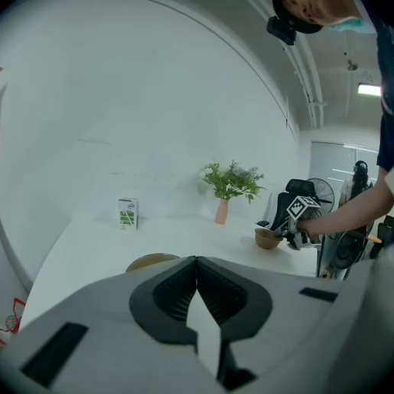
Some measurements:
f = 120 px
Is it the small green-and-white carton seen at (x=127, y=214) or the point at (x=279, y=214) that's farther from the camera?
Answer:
The point at (x=279, y=214)
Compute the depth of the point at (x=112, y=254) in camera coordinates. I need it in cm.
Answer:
23.6 centimetres
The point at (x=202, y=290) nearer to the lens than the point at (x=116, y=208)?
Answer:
Yes
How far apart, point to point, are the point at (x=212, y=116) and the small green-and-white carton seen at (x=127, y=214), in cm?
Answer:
65.3 centimetres
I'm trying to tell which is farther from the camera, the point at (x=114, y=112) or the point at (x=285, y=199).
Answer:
The point at (x=285, y=199)
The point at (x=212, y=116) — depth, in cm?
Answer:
58.6 centimetres
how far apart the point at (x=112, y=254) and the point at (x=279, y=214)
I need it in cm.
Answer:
164.6 centimetres
